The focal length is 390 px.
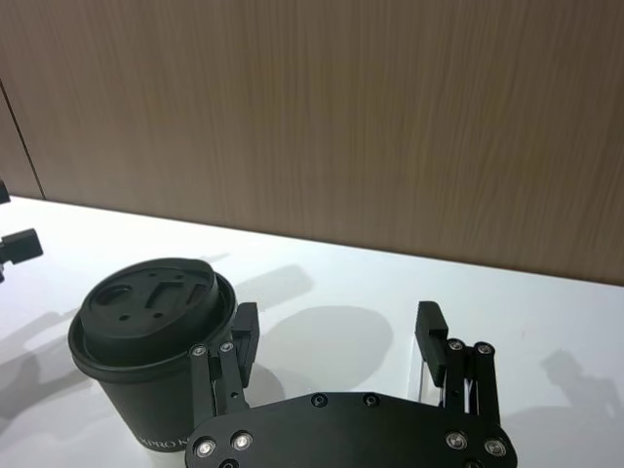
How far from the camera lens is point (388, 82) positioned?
36.6 cm

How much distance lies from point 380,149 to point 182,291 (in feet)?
0.857

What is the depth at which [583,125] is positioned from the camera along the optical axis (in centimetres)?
33.0

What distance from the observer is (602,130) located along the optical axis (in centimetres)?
32.8

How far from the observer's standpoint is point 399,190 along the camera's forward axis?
0.417 m

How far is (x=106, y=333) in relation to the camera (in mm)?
186

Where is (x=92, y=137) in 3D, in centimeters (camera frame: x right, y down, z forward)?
(-30.1, -13.1, 52.2)

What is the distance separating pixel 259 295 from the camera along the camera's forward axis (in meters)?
0.388

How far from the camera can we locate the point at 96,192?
0.572 meters

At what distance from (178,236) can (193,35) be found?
242mm

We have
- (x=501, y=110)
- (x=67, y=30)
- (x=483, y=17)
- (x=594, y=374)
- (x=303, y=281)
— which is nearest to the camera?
(x=594, y=374)

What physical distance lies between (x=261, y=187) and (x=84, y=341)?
0.978ft

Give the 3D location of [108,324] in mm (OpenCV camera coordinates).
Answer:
(-103, 46, 193)

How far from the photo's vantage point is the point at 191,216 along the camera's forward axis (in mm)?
534

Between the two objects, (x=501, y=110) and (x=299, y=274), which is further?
(x=299, y=274)

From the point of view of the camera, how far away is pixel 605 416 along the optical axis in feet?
0.849

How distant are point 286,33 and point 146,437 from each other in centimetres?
35.6

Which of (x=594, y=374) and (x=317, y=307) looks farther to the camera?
(x=317, y=307)

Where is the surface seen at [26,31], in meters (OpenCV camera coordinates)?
(-0.355, -0.251, 0.474)

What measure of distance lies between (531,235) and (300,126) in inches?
10.52

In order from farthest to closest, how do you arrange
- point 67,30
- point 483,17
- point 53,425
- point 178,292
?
point 67,30 → point 483,17 → point 53,425 → point 178,292

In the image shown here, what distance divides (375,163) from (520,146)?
5.39 inches

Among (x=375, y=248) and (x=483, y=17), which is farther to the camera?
(x=375, y=248)
